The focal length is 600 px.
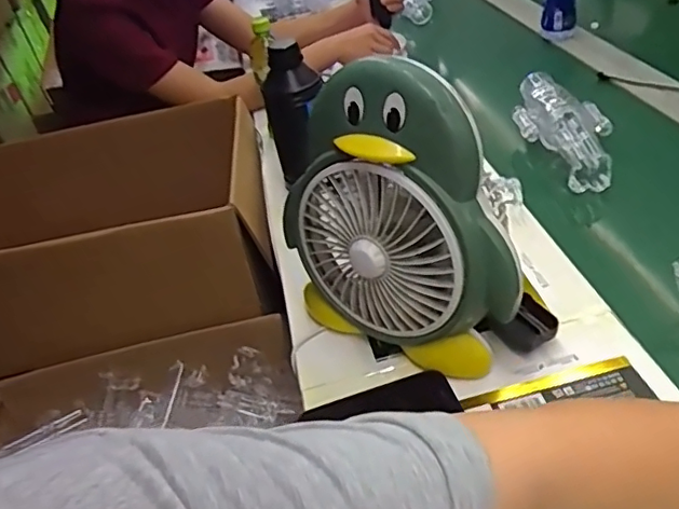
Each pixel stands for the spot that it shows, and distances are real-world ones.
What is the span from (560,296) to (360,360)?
0.770ft

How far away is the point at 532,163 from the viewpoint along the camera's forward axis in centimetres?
97.2

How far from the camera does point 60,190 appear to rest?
4.073 ft

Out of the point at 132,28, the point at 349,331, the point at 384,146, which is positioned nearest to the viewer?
the point at 384,146

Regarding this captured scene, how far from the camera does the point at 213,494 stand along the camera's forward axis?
240 millimetres

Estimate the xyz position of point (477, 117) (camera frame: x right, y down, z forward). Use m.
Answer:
(0.266, -0.265, 1.157)

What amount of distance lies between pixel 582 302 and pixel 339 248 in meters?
0.274

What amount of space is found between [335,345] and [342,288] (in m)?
0.072

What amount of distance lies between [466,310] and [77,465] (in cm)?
39.3

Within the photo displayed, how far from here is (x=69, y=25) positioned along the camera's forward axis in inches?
47.59

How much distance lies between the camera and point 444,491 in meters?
0.288

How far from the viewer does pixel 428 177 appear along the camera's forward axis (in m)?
0.507

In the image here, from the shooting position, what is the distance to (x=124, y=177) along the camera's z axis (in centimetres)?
121.9

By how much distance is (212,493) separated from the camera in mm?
239

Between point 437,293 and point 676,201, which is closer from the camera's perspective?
point 437,293

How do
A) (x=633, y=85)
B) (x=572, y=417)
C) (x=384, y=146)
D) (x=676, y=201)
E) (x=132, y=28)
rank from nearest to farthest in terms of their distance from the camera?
(x=572, y=417) < (x=384, y=146) < (x=676, y=201) < (x=633, y=85) < (x=132, y=28)

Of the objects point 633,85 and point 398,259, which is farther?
point 633,85

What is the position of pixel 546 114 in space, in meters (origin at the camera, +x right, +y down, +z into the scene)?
(0.313, -0.211, 0.910)

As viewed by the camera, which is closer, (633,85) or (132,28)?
(633,85)

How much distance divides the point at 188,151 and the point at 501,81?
782 millimetres

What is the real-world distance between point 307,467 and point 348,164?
32.7 cm

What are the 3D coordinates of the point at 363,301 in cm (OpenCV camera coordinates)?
(2.4, 4.8, 61.7)

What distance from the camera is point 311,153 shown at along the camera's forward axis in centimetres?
58.0
